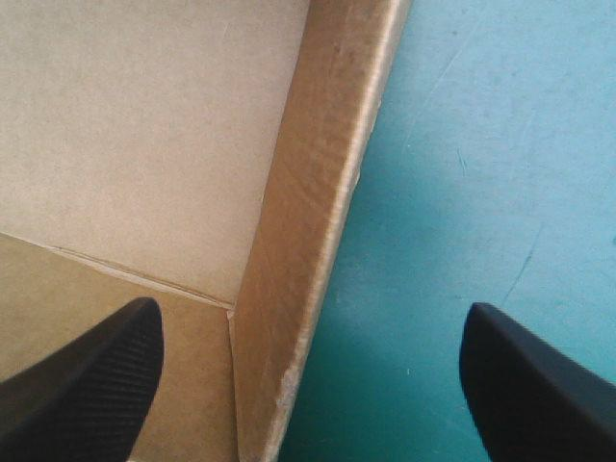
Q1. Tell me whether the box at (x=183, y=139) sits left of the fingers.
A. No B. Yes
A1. B

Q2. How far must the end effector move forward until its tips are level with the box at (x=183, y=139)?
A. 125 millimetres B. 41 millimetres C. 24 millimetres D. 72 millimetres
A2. A

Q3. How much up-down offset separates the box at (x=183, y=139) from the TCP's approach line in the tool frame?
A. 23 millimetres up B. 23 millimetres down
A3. A

